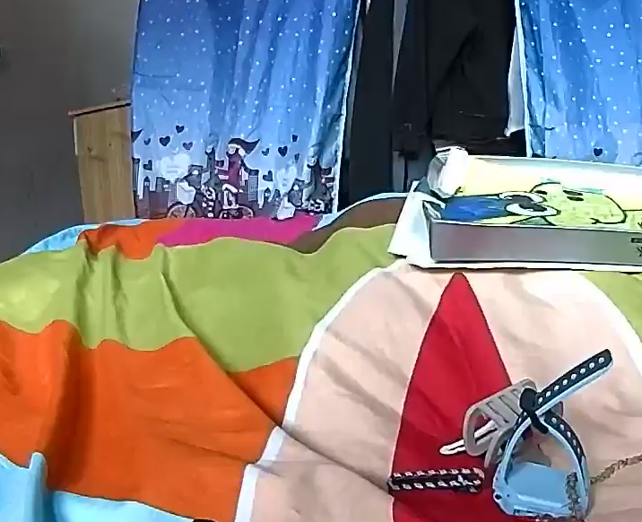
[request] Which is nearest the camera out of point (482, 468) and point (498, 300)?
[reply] Point (482, 468)
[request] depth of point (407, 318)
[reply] 0.423 meters
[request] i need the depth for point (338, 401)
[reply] 0.371 meters
